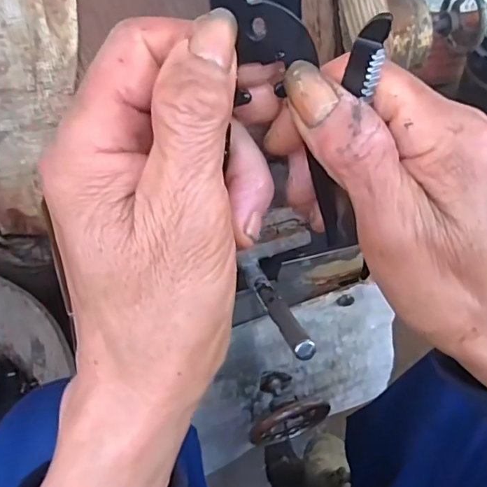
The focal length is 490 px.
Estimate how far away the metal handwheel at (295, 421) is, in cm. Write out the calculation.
Opposite edges: (250, 441), (327, 402)
Real span ≈ 11.7 cm
Apparent span = √((327 − 250)² + (441 − 402)²) = 86 px
Distance = focal length × real span / apparent span = 490 × 11.7 / 86 = 66.7 cm
